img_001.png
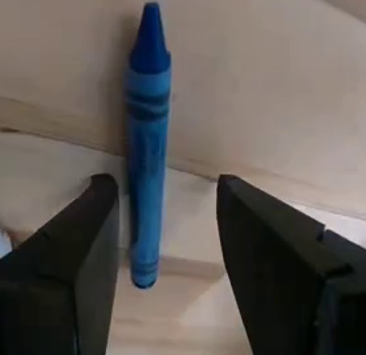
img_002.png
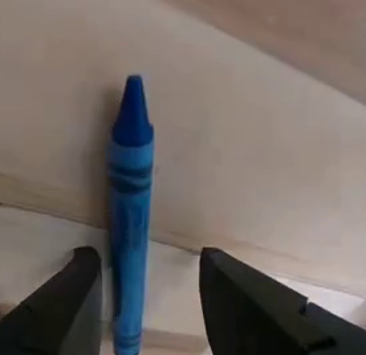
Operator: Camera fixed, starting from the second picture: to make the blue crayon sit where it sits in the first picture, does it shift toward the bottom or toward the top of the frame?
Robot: Toward the top
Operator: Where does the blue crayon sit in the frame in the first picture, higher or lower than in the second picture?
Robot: Higher
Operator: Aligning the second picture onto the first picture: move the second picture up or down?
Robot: Up
